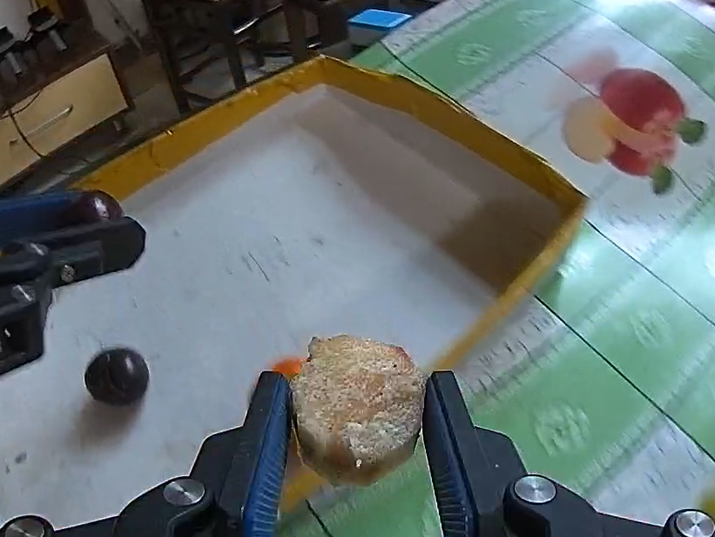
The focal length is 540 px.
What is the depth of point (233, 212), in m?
0.280
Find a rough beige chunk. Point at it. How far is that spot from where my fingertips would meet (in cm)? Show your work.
Where the fingertips would meet: at (350, 401), depth ≈ 12.9 cm
Rough beige chunk: at (359, 390), depth ≈ 11.1 cm
Forward = object depth - fingertip depth = 11.1 - 12.9 = -1.8 cm
Right of the fingertips ≈ 0.2 cm
Down from the fingertips ≈ -0.7 cm
Straight-line distance = √(forward² + right² + down²) = √((-1.8)² + 0.2² + (-0.7)²) = 1.9 cm
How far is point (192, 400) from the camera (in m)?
0.215
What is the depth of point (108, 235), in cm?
16.7
